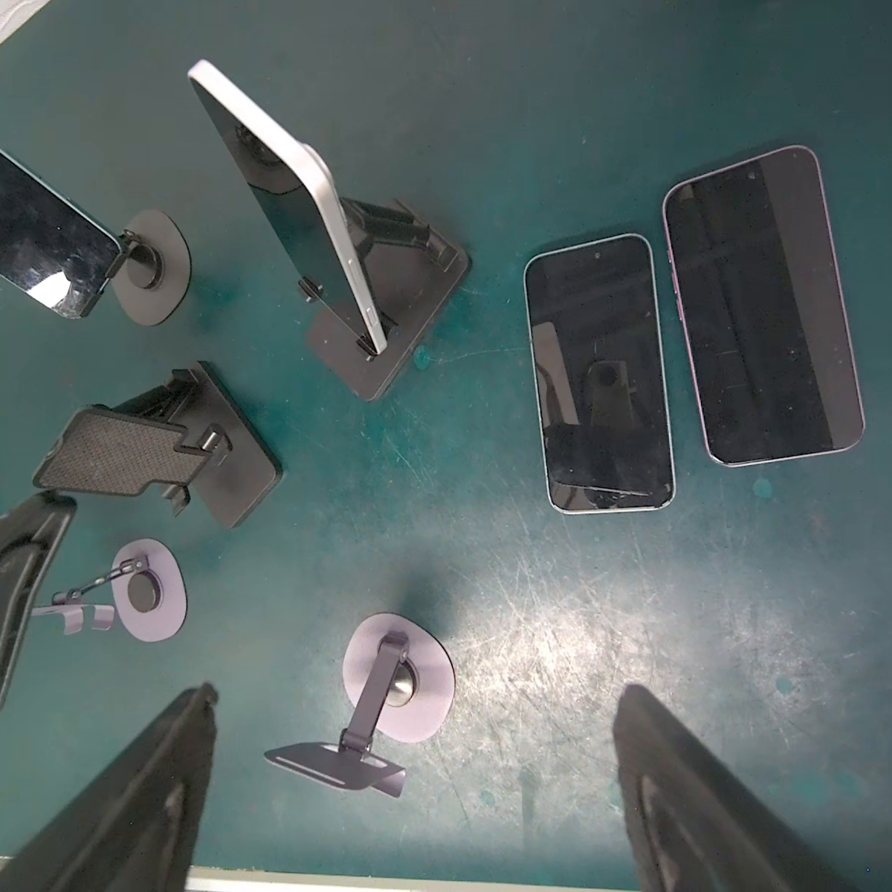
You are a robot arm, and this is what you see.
Which direction and how far sideways to align the fingertips with the phone @ 589,286? Reply in plain English.
Looks like 10.6 centimeters right.
How far must the end effector move forward until its tips are level with the phone @ 589,286? Reply in plain English.
Still 23.4 centimeters.
